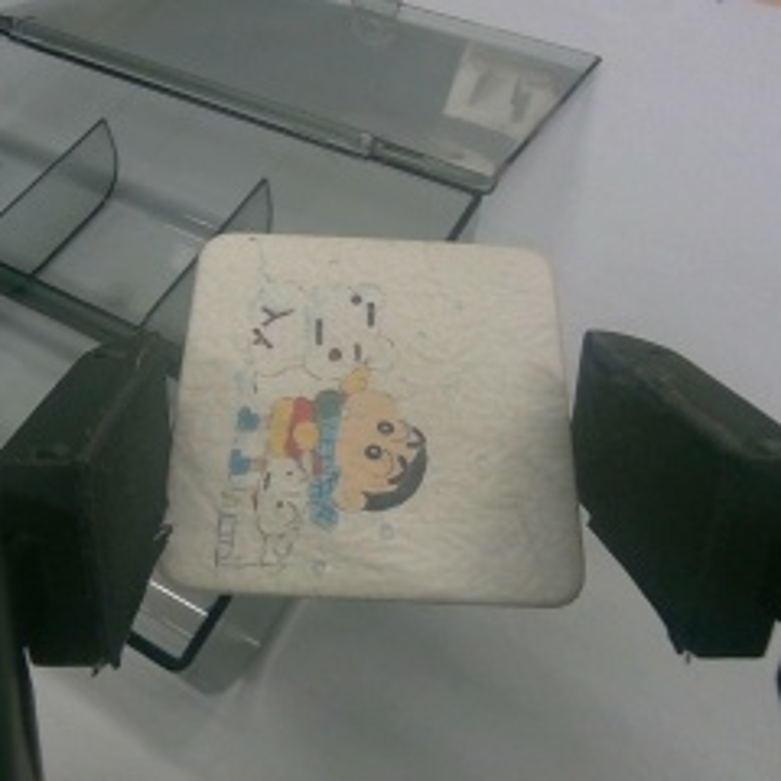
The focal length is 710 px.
Check whether the width of the white square coaster is under 3 cm.
a: Yes b: No
Answer: b
How far from the camera would you say the white square coaster is?
a: 4.6 cm b: 1.3 cm c: 2.5 cm d: 8.7 cm
Answer: d
Give me the direct distance from the white square coaster at 372,479 to the lid at 405,86.
a: 71.1 cm b: 38.3 cm c: 11.1 cm d: 20.7 cm
Answer: d
